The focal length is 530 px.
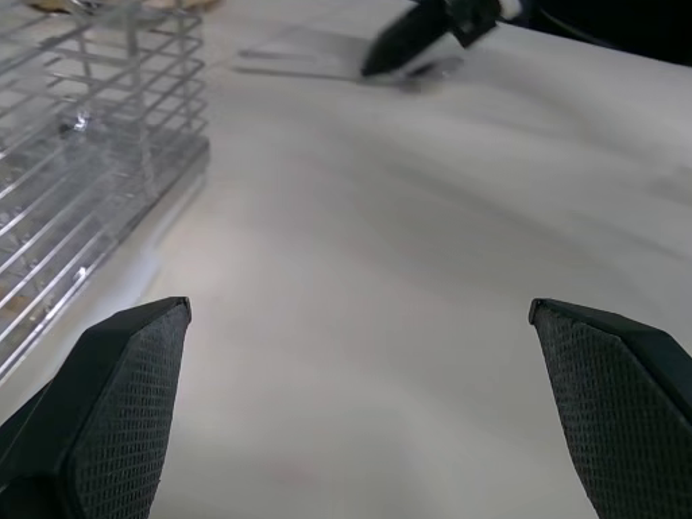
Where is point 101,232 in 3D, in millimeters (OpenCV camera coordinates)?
(-100, -11, 211)

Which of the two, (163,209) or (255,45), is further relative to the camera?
(255,45)

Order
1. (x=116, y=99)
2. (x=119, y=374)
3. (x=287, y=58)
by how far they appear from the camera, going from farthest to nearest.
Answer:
(x=287, y=58)
(x=116, y=99)
(x=119, y=374)

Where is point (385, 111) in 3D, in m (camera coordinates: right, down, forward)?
(0.029, -0.110, 0.400)

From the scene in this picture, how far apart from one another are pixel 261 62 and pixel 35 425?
17.24 inches

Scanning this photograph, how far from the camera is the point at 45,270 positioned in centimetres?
18.3

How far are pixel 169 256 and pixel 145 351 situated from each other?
187mm

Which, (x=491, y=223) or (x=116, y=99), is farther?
(x=491, y=223)

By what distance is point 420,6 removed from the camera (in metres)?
0.395

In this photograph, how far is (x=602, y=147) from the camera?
0.392 meters

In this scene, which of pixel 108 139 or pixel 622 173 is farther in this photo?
pixel 622 173

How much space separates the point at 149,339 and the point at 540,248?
250mm

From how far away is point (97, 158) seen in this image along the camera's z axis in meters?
0.200

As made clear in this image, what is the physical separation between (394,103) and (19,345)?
31.7cm

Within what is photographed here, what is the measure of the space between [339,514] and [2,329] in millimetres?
125

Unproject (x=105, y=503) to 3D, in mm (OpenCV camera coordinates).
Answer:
(-29, 30, 62)

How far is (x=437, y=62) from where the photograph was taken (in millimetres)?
483

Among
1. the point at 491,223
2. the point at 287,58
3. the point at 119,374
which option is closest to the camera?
the point at 119,374

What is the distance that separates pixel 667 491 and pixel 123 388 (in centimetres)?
6.9

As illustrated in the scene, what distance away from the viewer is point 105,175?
0.683ft

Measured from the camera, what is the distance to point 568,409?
91mm

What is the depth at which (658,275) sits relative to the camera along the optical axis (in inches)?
11.08

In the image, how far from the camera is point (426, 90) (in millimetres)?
434
